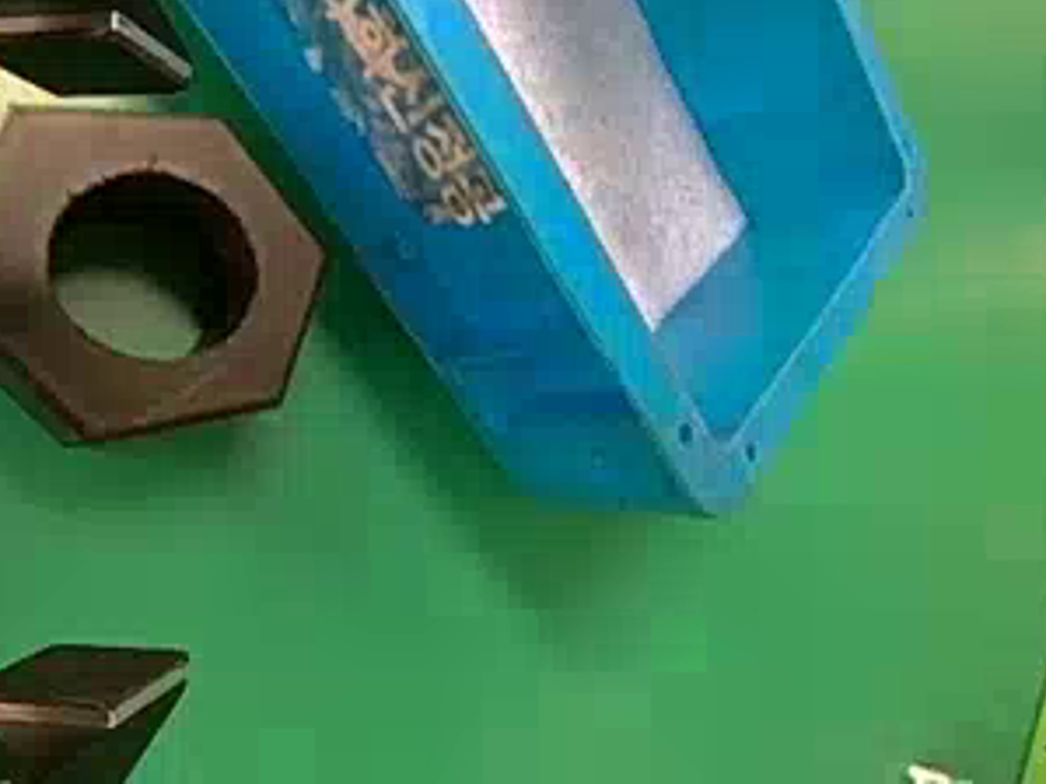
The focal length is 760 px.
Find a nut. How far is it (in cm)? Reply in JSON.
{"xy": [159, 169], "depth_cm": 20.0}
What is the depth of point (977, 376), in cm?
63.1
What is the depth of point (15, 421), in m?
0.22
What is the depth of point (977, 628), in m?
0.59
